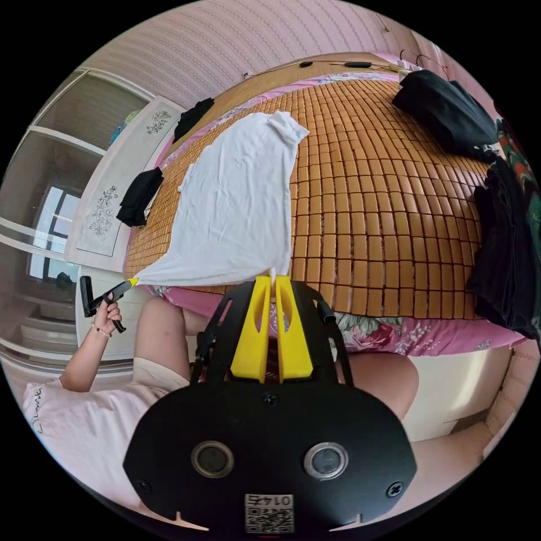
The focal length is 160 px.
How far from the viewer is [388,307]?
181 millimetres

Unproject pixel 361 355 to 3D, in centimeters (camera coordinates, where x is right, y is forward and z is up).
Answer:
(14.2, 21.4, -12.4)

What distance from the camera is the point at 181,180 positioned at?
1.841ft

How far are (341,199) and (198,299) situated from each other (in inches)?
14.63

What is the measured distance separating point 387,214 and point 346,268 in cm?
11.0

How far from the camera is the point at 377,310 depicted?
7.37 inches

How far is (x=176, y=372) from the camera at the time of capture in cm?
33.4

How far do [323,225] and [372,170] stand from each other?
143 millimetres

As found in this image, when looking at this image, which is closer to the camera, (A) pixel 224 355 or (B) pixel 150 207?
(A) pixel 224 355

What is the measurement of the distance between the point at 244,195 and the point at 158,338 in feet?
1.521

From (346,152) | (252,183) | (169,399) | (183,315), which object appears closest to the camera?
(169,399)

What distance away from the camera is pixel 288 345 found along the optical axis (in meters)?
0.069

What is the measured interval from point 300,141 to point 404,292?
1.254 feet

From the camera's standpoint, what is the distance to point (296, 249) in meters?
0.258

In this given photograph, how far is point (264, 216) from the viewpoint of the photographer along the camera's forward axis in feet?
0.946

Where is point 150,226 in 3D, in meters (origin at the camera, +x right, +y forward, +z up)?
(-0.624, 0.642, 0.260)

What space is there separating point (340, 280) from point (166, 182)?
0.984m

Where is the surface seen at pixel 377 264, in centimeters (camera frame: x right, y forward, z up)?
(14.8, 19.6, 2.0)

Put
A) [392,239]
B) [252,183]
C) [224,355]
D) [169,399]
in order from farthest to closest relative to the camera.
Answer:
[252,183]
[392,239]
[224,355]
[169,399]

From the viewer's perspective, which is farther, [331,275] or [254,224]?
[254,224]

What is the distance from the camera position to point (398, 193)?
18.6cm

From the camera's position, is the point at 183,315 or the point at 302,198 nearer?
the point at 302,198

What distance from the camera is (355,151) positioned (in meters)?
0.226
